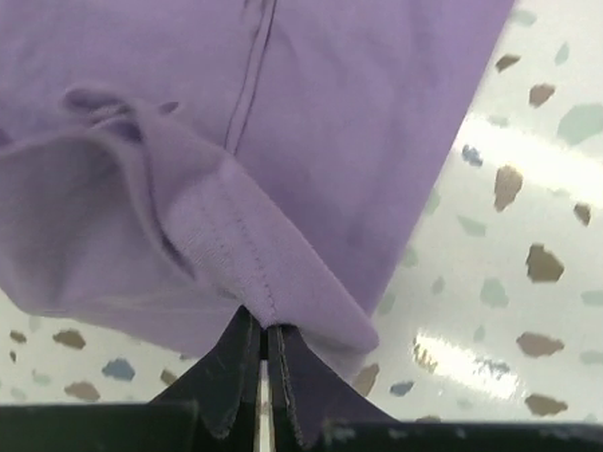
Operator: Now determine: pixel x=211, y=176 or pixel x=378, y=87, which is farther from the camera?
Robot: Pixel x=378, y=87.
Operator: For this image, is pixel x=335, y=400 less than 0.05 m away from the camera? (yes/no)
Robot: No.
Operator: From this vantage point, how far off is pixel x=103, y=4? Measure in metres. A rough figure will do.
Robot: 0.25 m.
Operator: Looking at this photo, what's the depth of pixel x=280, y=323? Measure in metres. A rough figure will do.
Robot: 0.13 m.
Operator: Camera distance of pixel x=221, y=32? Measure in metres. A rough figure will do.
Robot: 0.25 m.
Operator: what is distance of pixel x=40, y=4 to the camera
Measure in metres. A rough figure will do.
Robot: 0.26 m.
